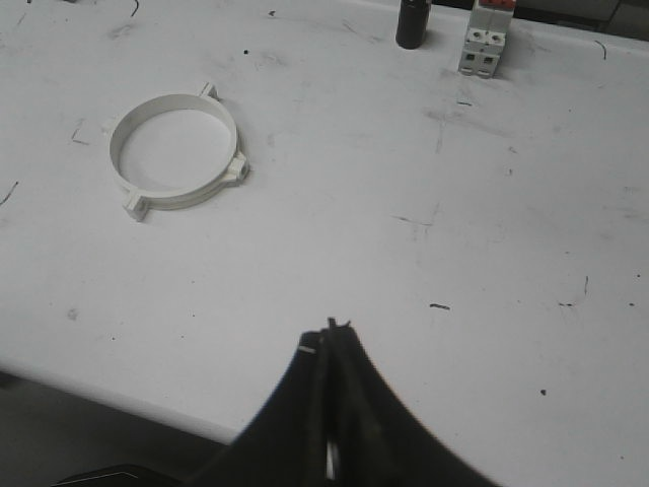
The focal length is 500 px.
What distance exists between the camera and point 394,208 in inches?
17.30

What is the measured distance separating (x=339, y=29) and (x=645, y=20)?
31.4 cm

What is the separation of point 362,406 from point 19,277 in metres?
0.427

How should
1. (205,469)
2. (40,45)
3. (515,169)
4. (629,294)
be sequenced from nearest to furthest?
(205,469)
(629,294)
(515,169)
(40,45)

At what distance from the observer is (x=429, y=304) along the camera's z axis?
0.397 meters

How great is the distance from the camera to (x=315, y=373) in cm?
9.1

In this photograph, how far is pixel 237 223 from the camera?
0.438m

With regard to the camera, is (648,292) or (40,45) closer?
(648,292)

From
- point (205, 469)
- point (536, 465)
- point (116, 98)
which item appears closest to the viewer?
point (205, 469)

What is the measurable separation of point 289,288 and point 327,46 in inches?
11.01

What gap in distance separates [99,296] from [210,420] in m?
0.139

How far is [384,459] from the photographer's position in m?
0.066

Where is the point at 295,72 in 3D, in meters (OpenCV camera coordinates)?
(-0.027, -0.165, 0.521)

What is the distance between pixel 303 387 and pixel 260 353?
30.7cm

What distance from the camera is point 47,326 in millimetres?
399

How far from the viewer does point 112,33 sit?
55.8 centimetres

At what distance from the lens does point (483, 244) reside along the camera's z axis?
42.1cm

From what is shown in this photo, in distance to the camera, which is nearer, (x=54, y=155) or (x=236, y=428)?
(x=236, y=428)

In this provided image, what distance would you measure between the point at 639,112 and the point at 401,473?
20.99 inches

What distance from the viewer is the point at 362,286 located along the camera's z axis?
0.406m

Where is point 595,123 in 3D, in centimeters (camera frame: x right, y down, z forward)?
(26.0, -10.3, 47.7)

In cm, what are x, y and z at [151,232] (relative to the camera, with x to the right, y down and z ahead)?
(-14.8, 0.1, 43.7)

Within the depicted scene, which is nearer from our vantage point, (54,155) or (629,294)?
(629,294)
